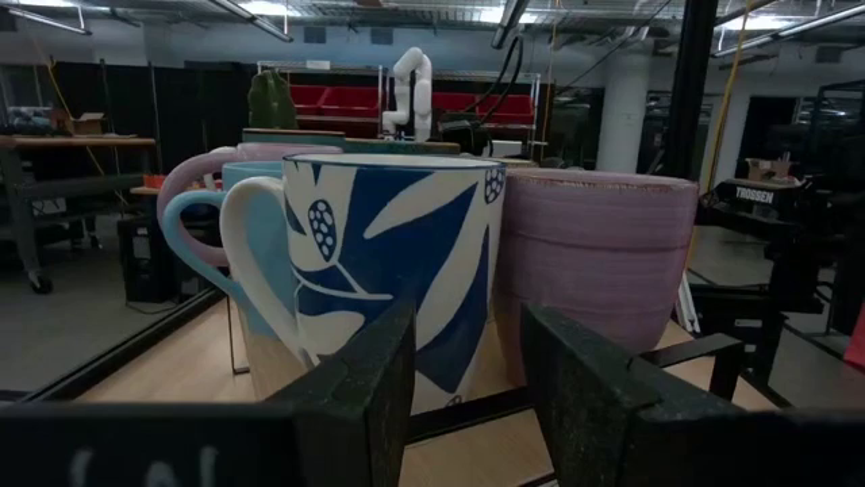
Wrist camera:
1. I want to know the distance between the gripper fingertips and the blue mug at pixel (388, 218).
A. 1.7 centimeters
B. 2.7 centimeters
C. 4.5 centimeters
C
